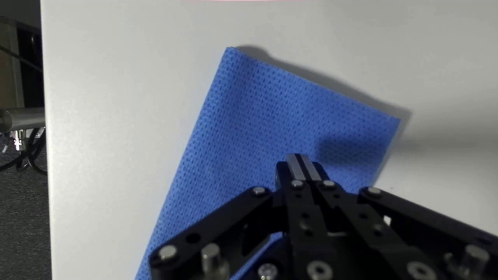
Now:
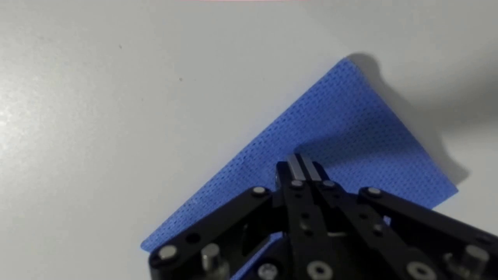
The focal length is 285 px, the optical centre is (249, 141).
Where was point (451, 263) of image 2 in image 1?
on the gripper
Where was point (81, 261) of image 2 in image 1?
out of view
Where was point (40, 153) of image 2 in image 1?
hidden
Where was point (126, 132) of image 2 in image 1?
hidden
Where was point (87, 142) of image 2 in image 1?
hidden
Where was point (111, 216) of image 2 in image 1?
out of view
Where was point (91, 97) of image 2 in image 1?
hidden
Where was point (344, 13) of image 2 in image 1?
out of view
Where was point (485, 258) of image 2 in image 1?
on the gripper
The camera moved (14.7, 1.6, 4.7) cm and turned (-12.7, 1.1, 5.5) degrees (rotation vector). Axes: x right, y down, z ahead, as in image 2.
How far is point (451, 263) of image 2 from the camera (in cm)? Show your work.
Same point in image 1: it moves with the camera, so can't triangulate
Depth: about 10.1 cm
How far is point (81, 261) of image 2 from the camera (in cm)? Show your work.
Same point in image 1: out of view, so can't triangulate
Depth: about 22.0 cm
